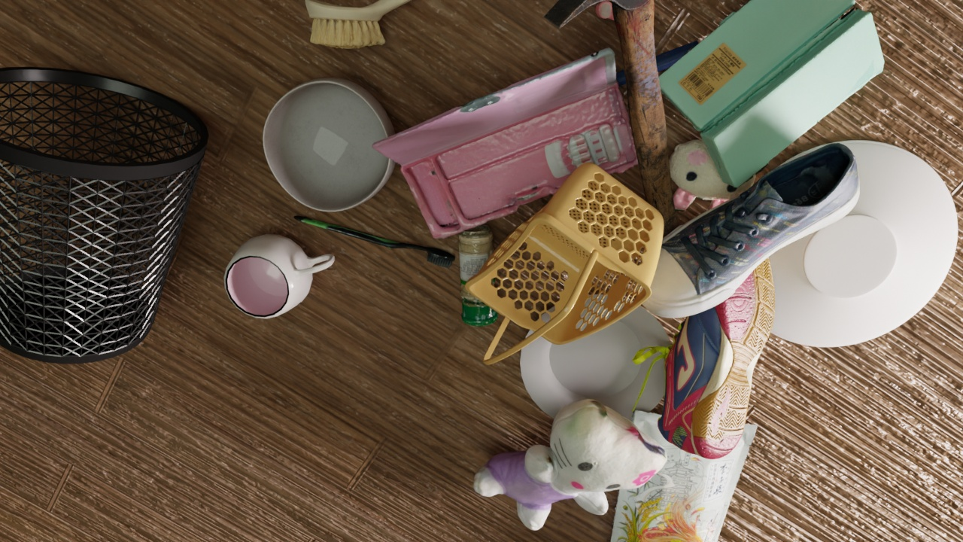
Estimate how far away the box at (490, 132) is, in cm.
67.8
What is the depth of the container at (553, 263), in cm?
66.2
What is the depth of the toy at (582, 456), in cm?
79.4
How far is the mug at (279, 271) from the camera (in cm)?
76.9
